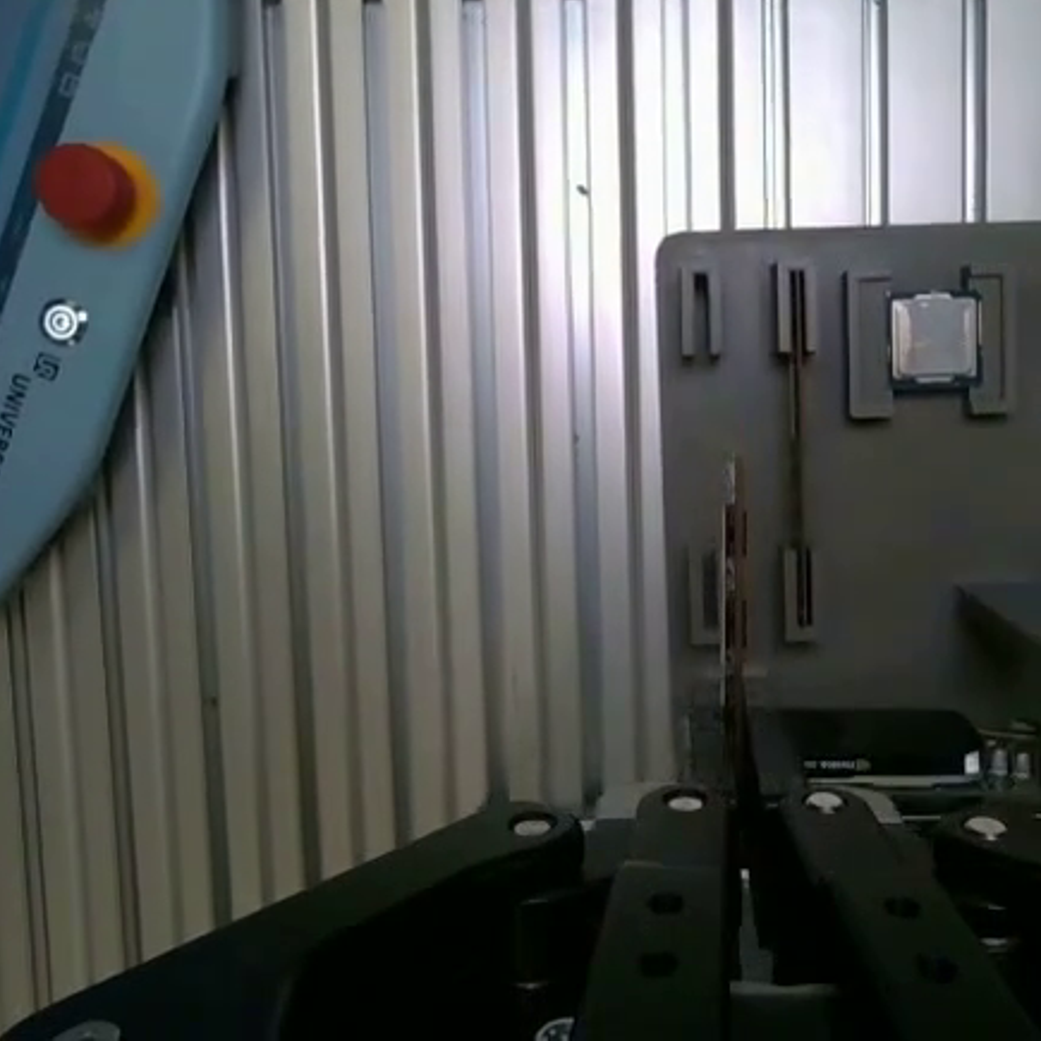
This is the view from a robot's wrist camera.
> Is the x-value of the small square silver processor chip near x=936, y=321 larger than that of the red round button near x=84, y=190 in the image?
yes
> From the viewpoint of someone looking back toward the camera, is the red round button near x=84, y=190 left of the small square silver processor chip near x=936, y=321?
no
